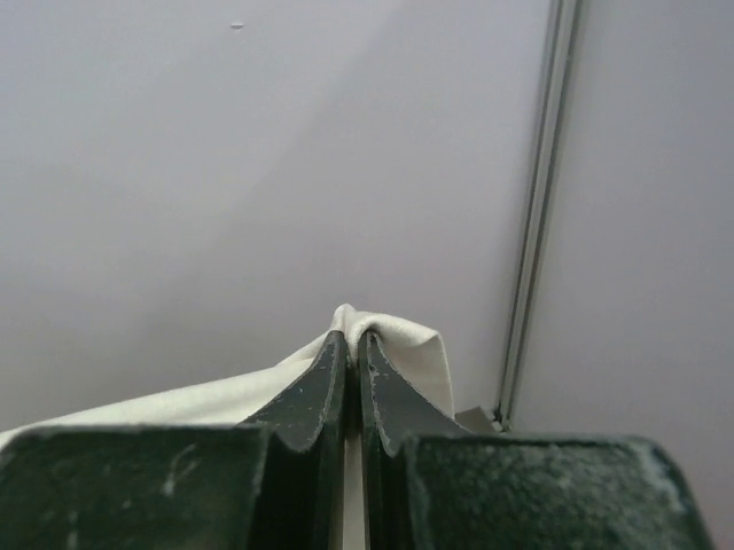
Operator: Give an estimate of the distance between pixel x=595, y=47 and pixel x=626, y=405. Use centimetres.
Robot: Straight line: 45.2 cm.
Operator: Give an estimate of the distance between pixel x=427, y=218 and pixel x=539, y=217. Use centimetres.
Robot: Straight line: 17.6 cm.
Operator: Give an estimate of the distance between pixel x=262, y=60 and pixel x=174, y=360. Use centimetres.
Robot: Straight line: 41.6 cm.
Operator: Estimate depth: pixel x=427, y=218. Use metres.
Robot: I'd say 0.635 m.
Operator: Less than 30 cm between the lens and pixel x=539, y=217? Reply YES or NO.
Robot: NO
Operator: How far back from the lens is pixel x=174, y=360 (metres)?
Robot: Around 0.634 m.
